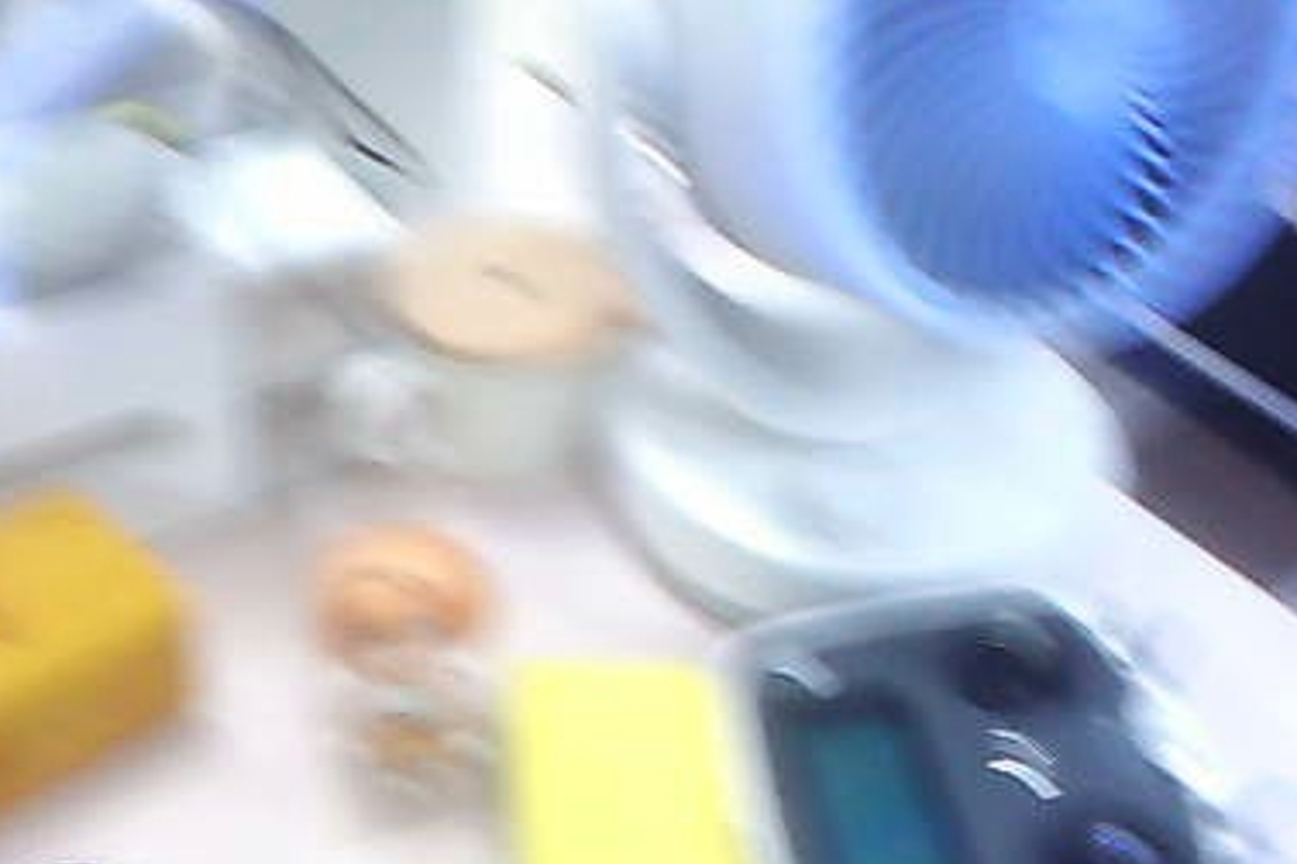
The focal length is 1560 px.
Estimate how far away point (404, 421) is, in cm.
64.3
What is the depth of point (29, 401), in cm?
54.3
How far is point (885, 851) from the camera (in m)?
0.477
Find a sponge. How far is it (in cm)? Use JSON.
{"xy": [624, 807], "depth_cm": 49.7}
